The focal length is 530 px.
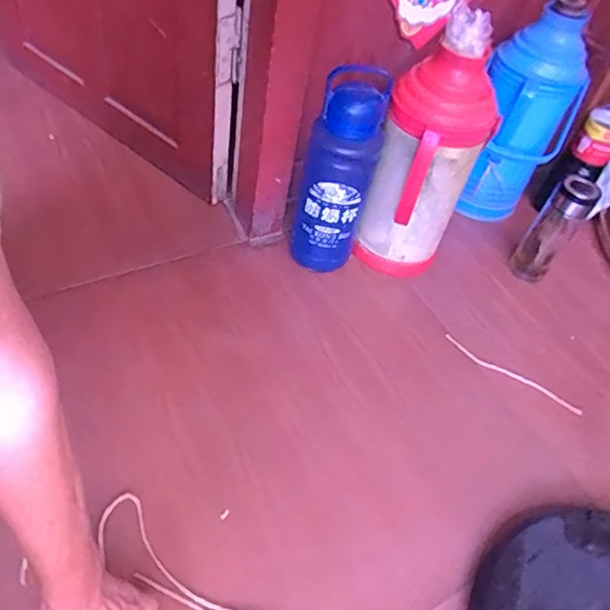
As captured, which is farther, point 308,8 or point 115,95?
point 115,95

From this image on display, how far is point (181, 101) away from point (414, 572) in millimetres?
741

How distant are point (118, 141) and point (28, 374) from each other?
31.62 inches

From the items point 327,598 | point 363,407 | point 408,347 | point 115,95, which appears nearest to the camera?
point 327,598

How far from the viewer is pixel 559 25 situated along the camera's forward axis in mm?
764

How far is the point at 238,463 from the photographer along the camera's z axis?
66.6 centimetres

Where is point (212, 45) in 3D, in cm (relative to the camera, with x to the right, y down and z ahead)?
(-13.0, -36.4, 73.2)

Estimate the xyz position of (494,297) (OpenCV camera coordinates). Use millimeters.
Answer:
(317, -13, 903)

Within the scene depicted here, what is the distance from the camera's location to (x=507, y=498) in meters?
0.668

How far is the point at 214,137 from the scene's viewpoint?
853 millimetres

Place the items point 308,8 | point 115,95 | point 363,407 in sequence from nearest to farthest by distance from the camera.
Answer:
point 308,8, point 363,407, point 115,95

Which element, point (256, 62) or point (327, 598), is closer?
point (327, 598)

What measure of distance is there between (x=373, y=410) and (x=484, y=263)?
0.373 metres

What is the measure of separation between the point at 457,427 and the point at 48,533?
544 millimetres

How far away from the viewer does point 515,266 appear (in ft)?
3.096

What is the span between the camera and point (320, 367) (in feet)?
2.558

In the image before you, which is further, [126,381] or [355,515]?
[126,381]

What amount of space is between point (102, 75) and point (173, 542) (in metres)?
0.779

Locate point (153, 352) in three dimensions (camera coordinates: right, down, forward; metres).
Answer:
(-0.212, 0.066, 0.740)

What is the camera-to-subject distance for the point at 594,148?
919mm

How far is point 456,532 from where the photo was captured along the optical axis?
0.632m

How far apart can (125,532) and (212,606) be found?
12.5 centimetres

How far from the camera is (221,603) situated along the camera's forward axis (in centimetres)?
56.6
